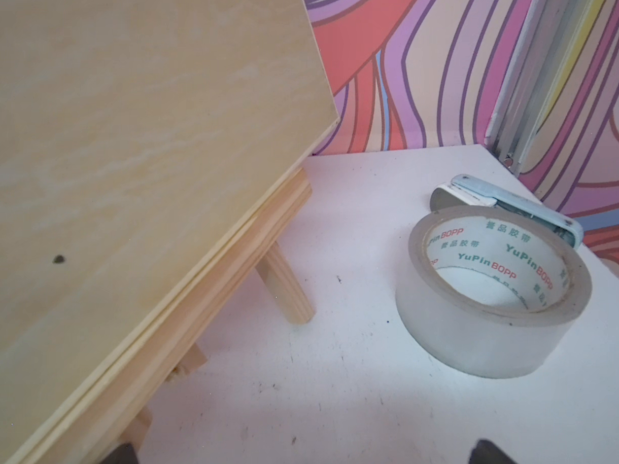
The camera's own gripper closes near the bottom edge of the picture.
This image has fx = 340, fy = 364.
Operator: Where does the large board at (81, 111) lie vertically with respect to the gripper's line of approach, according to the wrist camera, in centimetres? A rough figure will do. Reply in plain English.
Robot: From the hand camera's perspective, the large board at (81, 111) is offset from the gripper centerline by 8 cm up.
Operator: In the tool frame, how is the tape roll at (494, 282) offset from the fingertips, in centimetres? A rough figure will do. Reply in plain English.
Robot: Measured from the fingertips in the gripper frame, the tape roll at (494, 282) lies 13 cm right, 3 cm down and 15 cm forward.
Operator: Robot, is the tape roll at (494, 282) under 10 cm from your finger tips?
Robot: No.
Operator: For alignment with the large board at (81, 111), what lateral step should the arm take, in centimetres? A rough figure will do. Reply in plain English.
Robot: Compared with the fingertips, the large board at (81, 111) sits off to the side by 7 cm left.
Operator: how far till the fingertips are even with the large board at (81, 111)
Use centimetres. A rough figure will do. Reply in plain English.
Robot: The approach-axis offset between the TCP and the large board at (81, 111) is 5 cm.
